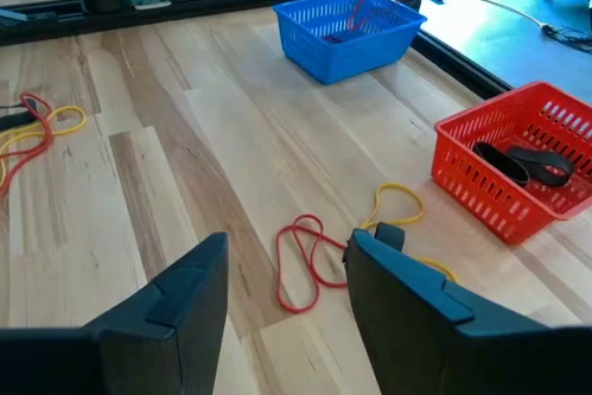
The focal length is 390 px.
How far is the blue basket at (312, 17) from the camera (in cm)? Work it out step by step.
Physical size ≈ 16.9 cm
Edge pixels: (284, 48), (424, 16)
Size in pixels = √((424 - 284)² + (48 - 16)²) = 144 px
Depth = focal length · physical size / size in pixels = 390 · 16.9 / 144 = 45.8 cm
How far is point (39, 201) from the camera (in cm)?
31.3
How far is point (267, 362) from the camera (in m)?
0.235
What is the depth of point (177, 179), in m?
0.336
